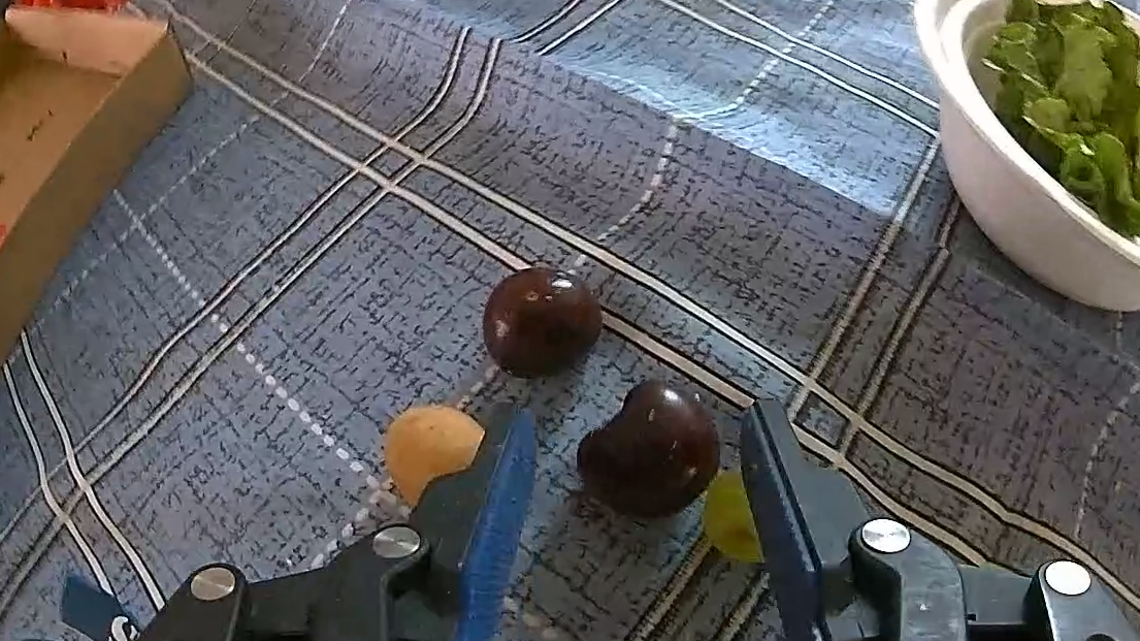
Jaw opening for the dark purple fruit at (x=654, y=457)?
Approx. 2.9 cm.
Hey, which is nearer the camera, the blue checked cover or the dark purple fruit at (x=654, y=457)?
The dark purple fruit.
For this image, determine the depth of the tan ball at (x=430, y=439).
Approx. 12.6 cm.
